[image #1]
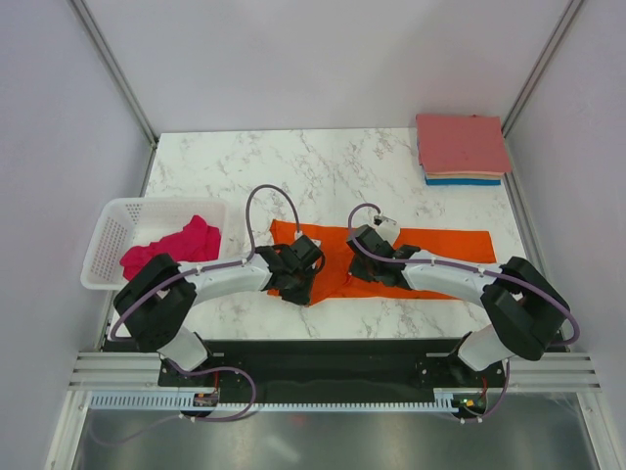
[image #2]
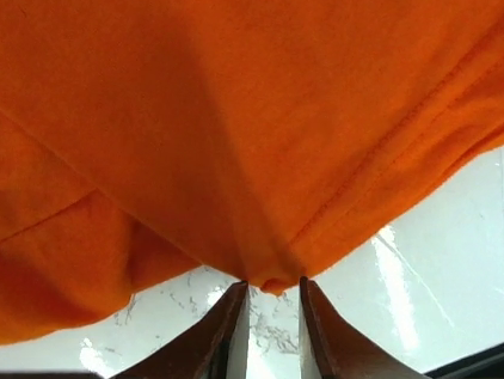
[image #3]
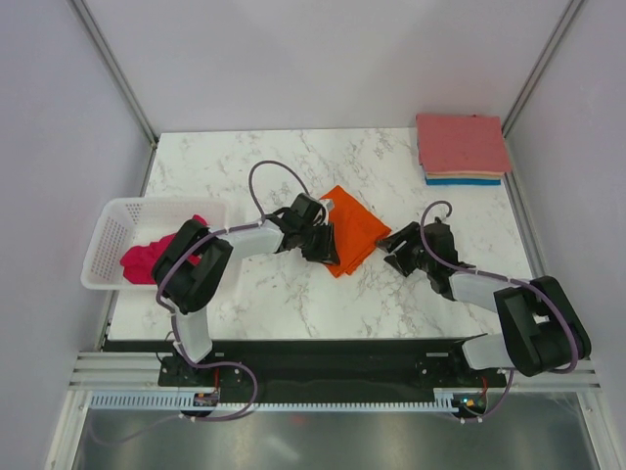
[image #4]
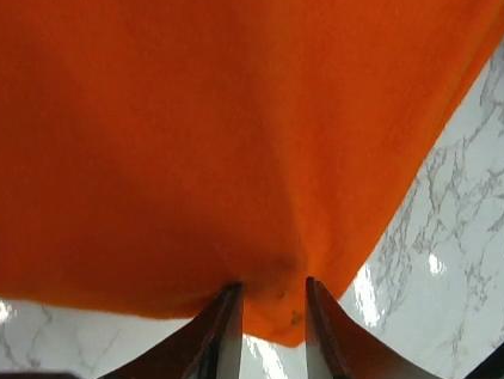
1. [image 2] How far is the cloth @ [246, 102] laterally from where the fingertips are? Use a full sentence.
The lateral shift required before the jaws line up with the cloth @ [246, 102] is 0.2 in to the left.
